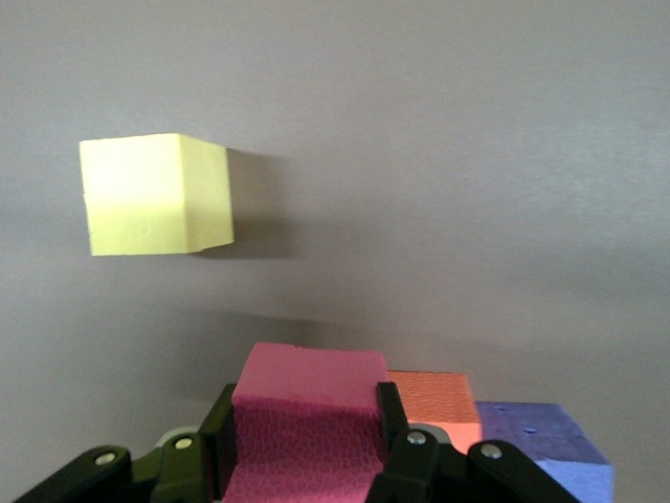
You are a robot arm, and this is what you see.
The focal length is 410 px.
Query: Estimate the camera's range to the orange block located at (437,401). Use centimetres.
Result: 22.7 cm
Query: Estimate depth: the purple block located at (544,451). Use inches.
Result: 8.1 in
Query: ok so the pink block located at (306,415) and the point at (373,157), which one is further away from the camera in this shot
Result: the point at (373,157)
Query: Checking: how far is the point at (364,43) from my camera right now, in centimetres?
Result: 24.7 cm
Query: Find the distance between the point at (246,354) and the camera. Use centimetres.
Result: 28.4 cm
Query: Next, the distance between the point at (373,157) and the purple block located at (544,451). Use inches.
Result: 7.4 in
